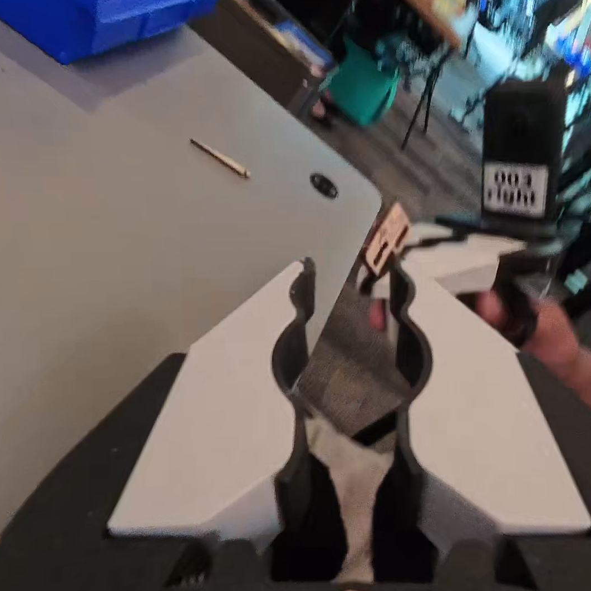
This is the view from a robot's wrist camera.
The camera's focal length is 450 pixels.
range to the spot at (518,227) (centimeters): 24.7
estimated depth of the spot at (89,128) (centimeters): 33.3
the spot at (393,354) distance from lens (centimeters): 140.8
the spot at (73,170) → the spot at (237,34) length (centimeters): 125.3
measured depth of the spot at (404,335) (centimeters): 10.1
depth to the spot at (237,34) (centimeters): 136.1
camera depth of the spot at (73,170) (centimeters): 30.5
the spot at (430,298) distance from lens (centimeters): 10.9
